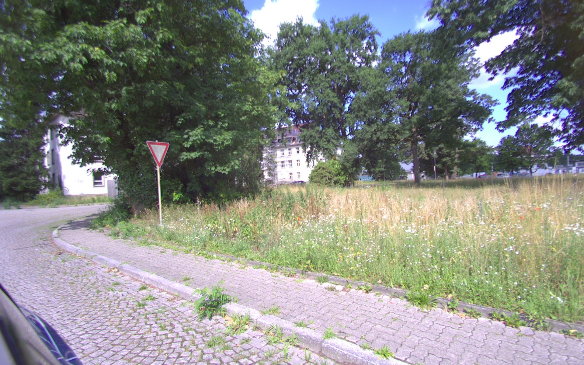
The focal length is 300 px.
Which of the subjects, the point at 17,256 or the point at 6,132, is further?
the point at 6,132

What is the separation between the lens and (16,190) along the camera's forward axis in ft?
122

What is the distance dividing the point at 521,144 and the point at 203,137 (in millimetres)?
78219

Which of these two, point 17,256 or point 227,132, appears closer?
point 17,256

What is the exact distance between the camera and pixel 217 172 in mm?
11556

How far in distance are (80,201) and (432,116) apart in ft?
137

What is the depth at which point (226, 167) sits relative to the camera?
13.0 m

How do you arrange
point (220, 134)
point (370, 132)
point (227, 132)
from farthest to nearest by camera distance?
1. point (370, 132)
2. point (227, 132)
3. point (220, 134)

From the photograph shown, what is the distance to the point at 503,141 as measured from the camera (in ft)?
226

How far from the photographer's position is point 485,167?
72.5 m

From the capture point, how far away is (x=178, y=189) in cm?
1273

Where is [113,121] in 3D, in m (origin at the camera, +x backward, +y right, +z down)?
(-11.12, -6.37, -2.15)

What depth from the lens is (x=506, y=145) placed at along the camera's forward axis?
66983 mm

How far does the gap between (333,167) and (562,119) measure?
21083 millimetres

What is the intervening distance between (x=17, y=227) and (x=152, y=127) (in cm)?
994

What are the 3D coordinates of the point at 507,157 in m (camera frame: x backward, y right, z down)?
(-66.56, 48.16, -5.11)

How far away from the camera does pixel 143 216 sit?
973 centimetres

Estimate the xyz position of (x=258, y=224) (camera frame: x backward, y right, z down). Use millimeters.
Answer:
(-7231, -697, 996)

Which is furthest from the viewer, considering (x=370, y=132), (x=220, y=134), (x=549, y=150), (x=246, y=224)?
(x=549, y=150)

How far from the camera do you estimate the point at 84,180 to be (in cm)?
4288

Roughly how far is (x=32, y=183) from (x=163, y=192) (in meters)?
37.6

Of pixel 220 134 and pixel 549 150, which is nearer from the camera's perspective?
pixel 220 134

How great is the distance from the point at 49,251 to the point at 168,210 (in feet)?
10.5
